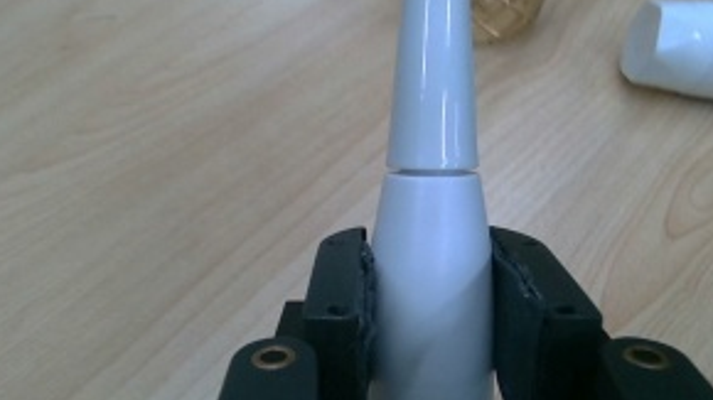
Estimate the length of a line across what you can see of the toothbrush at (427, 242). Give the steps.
Actual span ≈ 2.0 cm
Endpoints: (372, 241), (487, 244)
Span in the image = √((487 − 372)² + (244 − 241)²) = 115 px
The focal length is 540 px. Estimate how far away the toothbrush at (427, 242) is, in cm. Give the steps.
Distance from the camera = focal length × actual span ÷ span in the image = 540 × 2.0 ÷ 115 = 9.4 cm
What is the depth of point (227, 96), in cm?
25.8
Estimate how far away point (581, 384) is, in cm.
7.4
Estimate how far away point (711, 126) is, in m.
0.245
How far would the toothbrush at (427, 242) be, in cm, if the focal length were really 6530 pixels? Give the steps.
Distance from the camera = focal length × actual span ÷ span in the image = 6530 × 2.0 ÷ 115 = 113.6 cm
